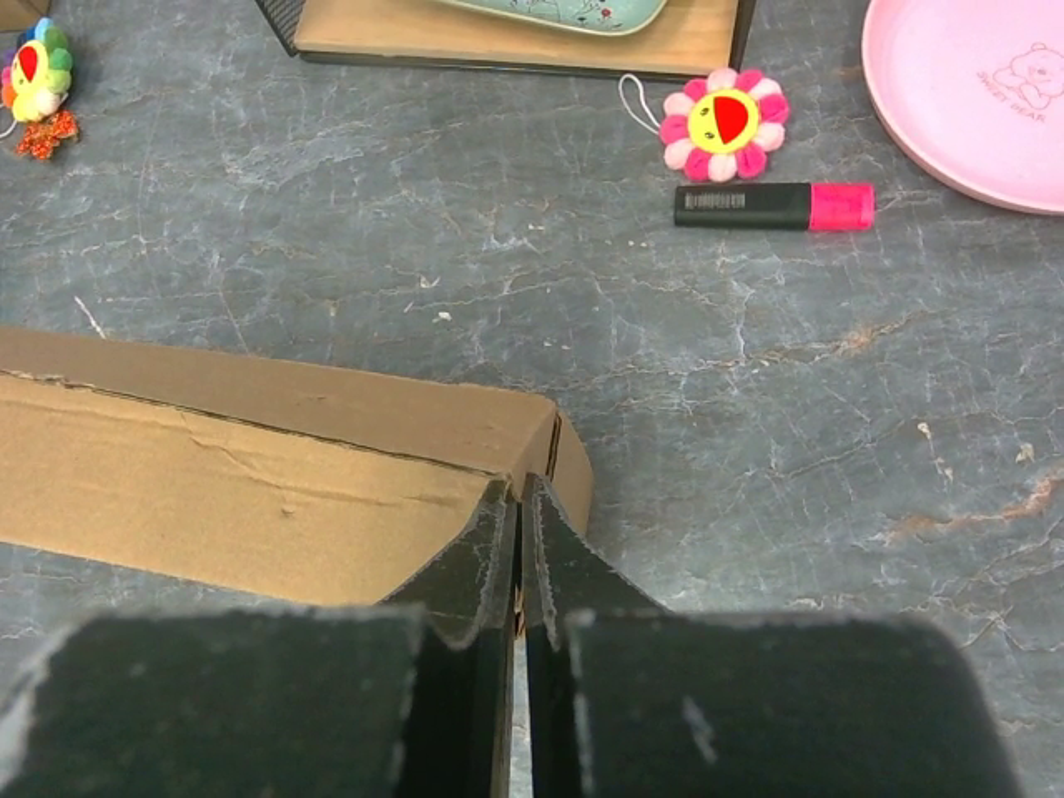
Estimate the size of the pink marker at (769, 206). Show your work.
Real span ≈ 10.4 cm
Edge pixels: (675, 206), (873, 206)
Span in the image = 873 − 675 = 198 px
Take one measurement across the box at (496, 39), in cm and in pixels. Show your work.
Real span ≈ 29.8 cm
Edge pixels: (280, 39), (745, 39)
Span in the image = 745 − 280 = 465 px
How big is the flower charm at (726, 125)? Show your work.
Real span ≈ 6.8 cm
Edge pixels: (662, 122), (783, 129)
Span in the image = √((783 − 662)² + (129 − 122)²) = 121 px
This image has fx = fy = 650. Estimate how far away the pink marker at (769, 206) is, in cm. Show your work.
Depth = focal length × real span / span in the image = 650 × 10.4 / 198 = 34.1 cm
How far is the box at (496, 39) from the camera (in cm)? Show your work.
Depth = focal length × real span / span in the image = 650 × 29.8 / 465 = 41.7 cm
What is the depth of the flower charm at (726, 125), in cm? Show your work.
Depth = focal length × real span / span in the image = 650 × 6.8 / 121 = 36.5 cm
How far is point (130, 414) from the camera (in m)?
0.182
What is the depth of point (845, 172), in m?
0.370
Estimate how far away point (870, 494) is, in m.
0.327
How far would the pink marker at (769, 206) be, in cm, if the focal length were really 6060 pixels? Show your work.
Depth = focal length × real span / span in the image = 6060 × 10.4 / 198 = 318.3 cm
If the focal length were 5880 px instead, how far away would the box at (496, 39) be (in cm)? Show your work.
Depth = focal length × real span / span in the image = 5880 × 29.8 / 465 = 376.8 cm
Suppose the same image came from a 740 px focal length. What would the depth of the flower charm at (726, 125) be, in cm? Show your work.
Depth = focal length × real span / span in the image = 740 × 6.8 / 121 = 41.6 cm
